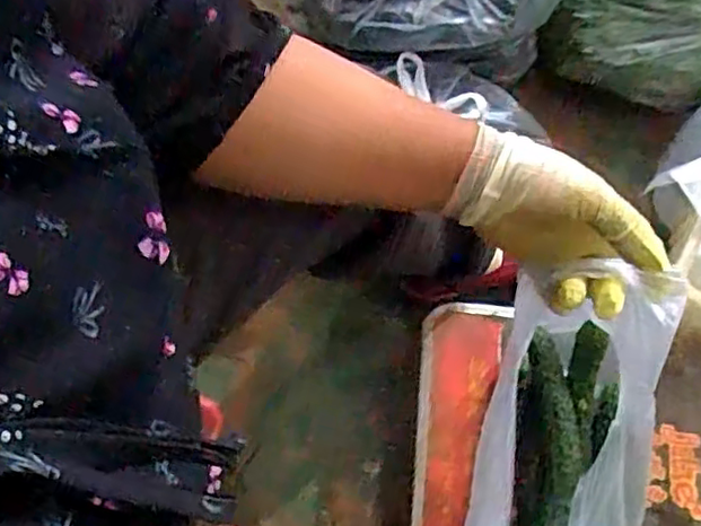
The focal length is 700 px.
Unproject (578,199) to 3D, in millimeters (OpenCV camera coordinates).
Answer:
(131, -36, 410)

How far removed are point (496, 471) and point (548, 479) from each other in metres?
0.140

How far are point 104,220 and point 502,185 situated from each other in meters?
0.260

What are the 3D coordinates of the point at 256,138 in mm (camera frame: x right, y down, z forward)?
(-54, -70, 400)

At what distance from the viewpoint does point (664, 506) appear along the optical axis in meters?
0.708

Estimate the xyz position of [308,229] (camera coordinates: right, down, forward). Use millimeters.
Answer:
(-27, -21, 451)

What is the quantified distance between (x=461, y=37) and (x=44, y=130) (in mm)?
674

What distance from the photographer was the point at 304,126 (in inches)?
15.59

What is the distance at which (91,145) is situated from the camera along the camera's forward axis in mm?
219

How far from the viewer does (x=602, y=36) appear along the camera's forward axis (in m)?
0.899

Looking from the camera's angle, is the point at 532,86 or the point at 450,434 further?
the point at 532,86

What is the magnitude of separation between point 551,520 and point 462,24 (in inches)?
20.57

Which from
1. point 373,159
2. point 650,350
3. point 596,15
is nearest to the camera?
point 373,159

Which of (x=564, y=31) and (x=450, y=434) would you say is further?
(x=564, y=31)

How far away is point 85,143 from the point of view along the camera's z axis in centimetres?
21.7

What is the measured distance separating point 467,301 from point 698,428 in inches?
10.96

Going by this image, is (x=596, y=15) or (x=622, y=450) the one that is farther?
(x=596, y=15)

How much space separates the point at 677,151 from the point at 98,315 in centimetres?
70.0

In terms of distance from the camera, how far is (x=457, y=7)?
30.50 inches

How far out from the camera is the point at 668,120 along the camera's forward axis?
0.935m

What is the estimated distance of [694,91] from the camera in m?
0.912

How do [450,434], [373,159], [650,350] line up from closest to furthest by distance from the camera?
1. [373,159]
2. [650,350]
3. [450,434]

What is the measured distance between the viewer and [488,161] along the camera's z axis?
1.351 ft
